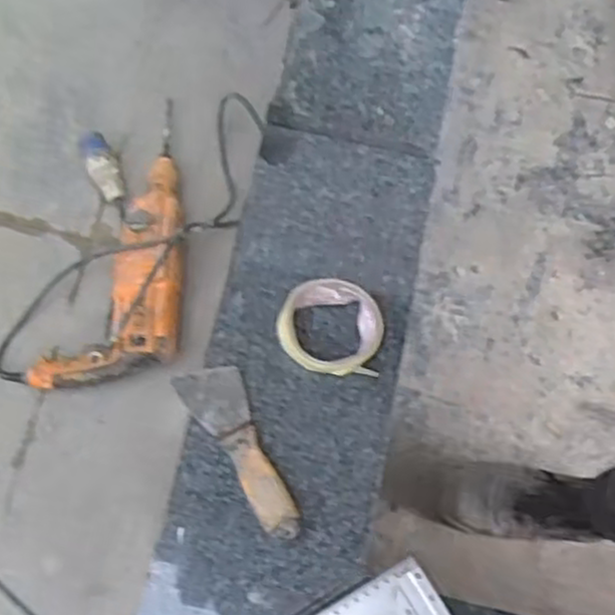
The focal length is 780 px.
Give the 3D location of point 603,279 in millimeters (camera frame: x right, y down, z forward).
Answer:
(523, -45, 1492)

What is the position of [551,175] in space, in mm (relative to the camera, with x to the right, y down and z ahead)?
(450, -243, 1568)

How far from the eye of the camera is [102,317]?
115.1 centimetres

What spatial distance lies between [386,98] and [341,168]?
95 millimetres

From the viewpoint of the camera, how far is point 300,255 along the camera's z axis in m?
0.76

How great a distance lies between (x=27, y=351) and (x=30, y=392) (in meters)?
0.06

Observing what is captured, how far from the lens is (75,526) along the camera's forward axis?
3.458ft

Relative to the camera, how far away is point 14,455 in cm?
106.7

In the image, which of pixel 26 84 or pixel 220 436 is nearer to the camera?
pixel 220 436

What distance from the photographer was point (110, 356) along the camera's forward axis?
106.2cm

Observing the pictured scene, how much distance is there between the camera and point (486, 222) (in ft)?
4.93

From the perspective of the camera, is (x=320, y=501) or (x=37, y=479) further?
(x=37, y=479)

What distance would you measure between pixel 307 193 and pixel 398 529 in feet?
2.21

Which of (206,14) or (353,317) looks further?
(206,14)

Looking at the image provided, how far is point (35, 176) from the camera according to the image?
125.1cm

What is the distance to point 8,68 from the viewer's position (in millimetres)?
1308

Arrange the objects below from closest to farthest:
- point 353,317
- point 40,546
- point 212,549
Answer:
point 212,549 < point 353,317 < point 40,546

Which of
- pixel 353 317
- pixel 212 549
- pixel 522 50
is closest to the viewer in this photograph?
pixel 212 549

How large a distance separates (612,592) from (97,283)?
0.93m

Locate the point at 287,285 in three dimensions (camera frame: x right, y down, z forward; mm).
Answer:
(-21, -19, 750)

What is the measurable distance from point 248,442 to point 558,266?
0.97m

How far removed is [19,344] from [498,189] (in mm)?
919

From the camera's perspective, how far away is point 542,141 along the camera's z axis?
5.252 ft
